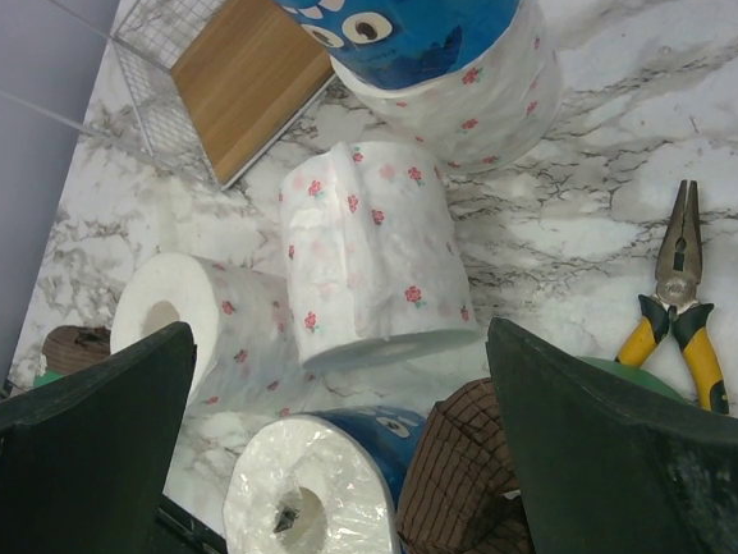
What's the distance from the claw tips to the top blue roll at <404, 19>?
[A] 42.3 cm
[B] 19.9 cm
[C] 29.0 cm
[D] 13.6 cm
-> D
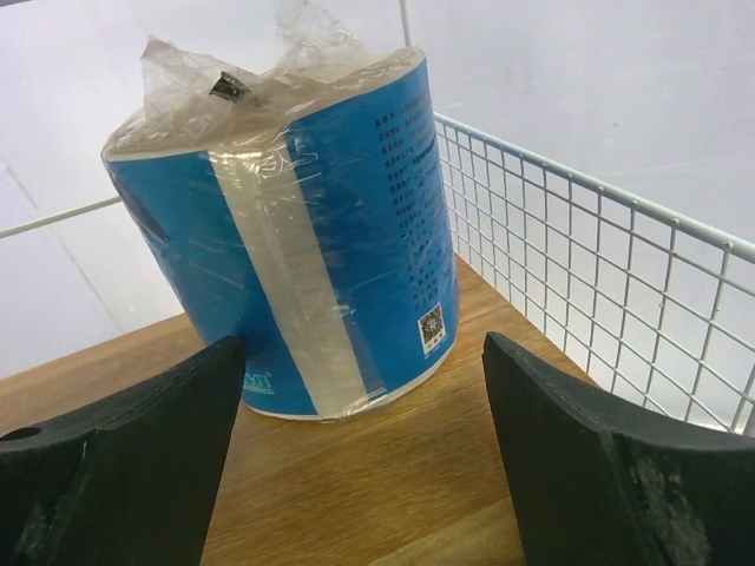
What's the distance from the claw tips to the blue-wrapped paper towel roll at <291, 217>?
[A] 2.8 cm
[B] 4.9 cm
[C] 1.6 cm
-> B
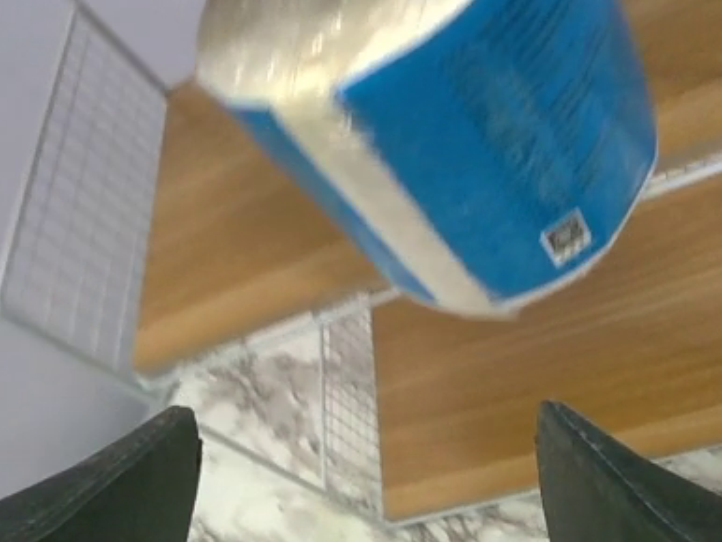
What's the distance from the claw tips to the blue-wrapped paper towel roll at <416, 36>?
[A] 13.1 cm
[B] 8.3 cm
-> B
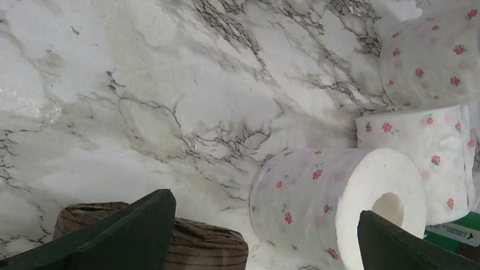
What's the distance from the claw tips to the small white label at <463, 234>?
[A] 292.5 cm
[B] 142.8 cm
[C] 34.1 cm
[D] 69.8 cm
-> C
